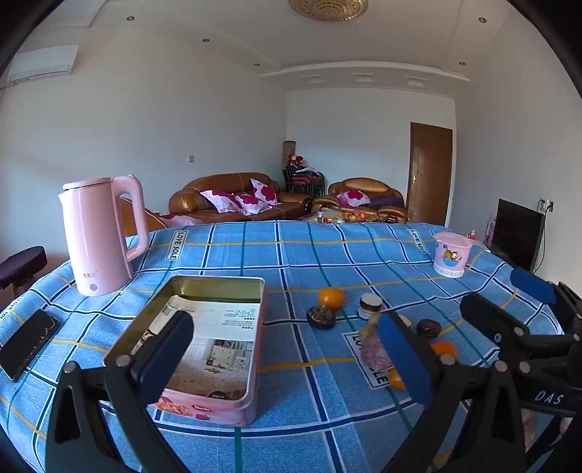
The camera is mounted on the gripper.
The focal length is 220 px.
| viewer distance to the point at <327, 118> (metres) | 3.91 |
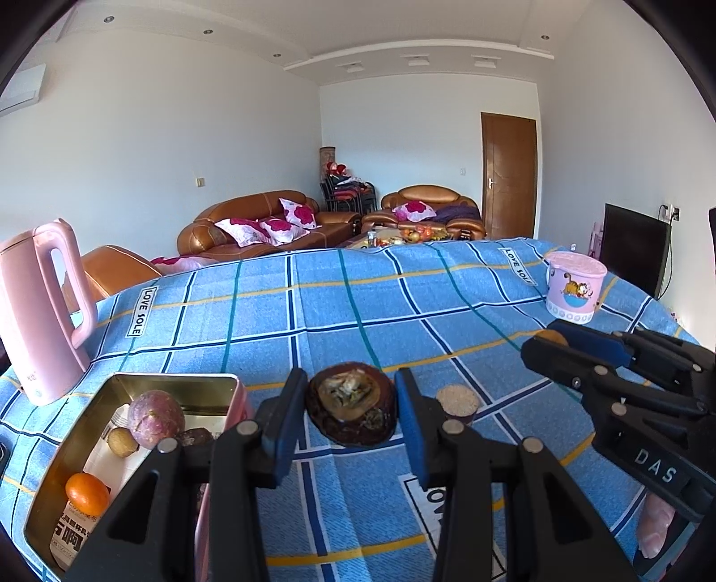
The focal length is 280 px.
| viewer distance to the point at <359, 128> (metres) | 3.74 |
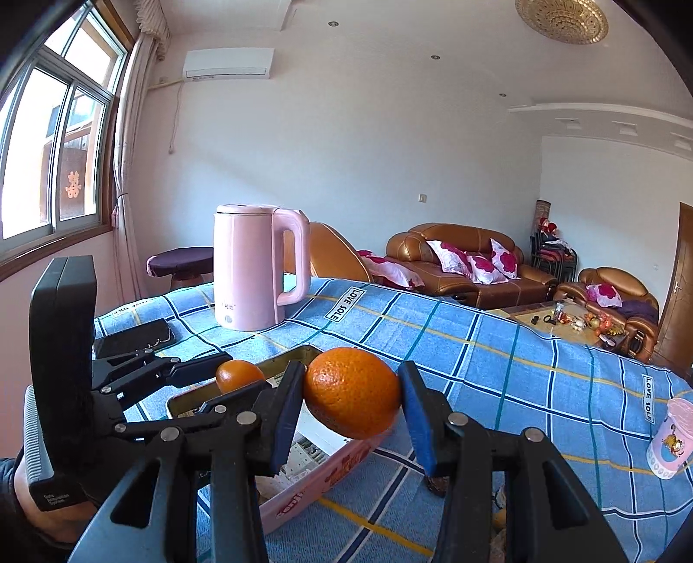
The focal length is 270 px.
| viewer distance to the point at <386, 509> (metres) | 0.17 |
